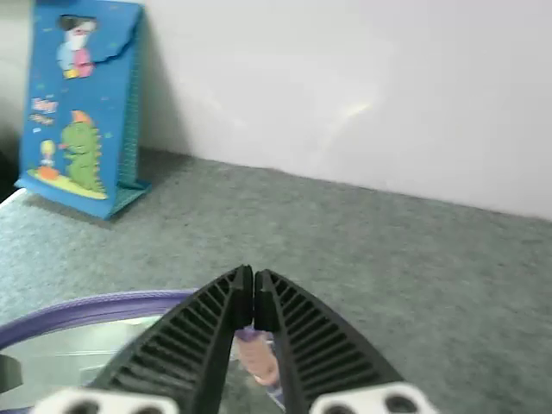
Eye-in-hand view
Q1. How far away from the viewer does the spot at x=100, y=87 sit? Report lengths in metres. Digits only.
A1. 0.499

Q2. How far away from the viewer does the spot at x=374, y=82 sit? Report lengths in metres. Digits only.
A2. 0.399

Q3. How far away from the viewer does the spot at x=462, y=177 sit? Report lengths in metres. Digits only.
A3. 0.424

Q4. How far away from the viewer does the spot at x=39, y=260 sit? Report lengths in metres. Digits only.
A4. 0.485

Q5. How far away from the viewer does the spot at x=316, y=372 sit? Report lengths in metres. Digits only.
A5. 0.085

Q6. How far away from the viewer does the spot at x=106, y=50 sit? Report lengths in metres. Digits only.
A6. 0.485

